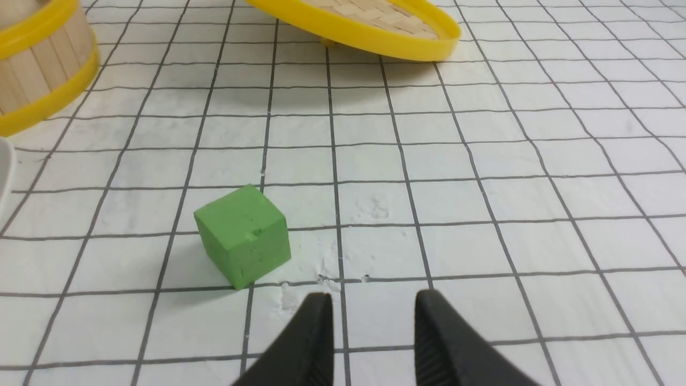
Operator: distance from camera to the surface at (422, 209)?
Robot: 30.7 cm
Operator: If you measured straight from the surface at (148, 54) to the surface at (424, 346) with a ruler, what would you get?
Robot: 42.9 cm
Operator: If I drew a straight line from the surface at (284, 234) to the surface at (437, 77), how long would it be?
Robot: 23.8 cm
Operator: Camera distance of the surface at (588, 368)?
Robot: 23.3 cm
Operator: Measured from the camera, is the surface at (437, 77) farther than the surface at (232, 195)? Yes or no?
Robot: yes
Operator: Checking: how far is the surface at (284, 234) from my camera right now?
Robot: 25.8 cm
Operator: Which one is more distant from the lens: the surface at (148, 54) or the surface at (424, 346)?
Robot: the surface at (148, 54)
